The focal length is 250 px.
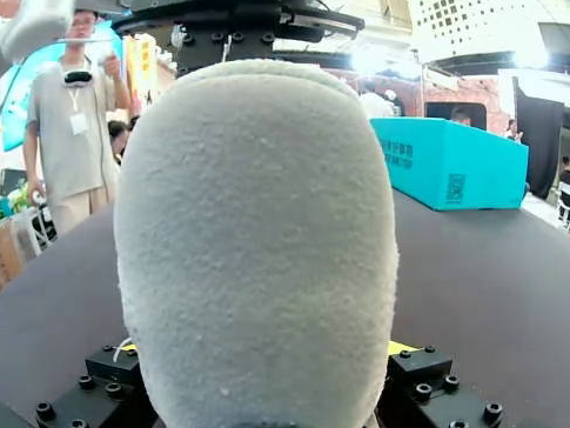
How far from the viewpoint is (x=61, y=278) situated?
190mm

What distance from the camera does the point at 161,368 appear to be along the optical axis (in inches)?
1.71

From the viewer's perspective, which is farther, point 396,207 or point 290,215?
point 396,207

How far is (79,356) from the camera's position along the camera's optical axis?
10.1 cm

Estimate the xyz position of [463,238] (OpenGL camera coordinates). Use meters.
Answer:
(0.220, -0.021, -0.246)

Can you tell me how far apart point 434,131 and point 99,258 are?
49.1 cm

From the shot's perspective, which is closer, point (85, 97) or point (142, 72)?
point (85, 97)

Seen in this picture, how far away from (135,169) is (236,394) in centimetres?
5.4

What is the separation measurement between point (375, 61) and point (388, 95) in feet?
3.81

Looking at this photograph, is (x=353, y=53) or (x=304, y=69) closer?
(x=304, y=69)

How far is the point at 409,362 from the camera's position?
0.06 metres

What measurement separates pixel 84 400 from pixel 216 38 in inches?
6.29

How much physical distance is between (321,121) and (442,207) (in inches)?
14.58

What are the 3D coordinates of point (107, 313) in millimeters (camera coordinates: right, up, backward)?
(-140, -74, -147)

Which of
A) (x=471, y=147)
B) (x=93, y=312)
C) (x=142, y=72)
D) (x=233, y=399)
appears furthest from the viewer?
(x=142, y=72)

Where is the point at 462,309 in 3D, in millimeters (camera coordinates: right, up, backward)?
(133, -65, -138)

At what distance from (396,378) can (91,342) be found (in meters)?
0.18

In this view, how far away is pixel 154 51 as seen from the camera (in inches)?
152.02

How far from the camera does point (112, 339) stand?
122 mm

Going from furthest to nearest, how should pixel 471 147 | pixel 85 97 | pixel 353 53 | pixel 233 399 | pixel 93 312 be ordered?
pixel 353 53, pixel 85 97, pixel 471 147, pixel 93 312, pixel 233 399

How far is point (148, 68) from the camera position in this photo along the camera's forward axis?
373.6 centimetres

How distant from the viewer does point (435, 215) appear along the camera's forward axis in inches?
12.44

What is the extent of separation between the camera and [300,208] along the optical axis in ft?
0.16
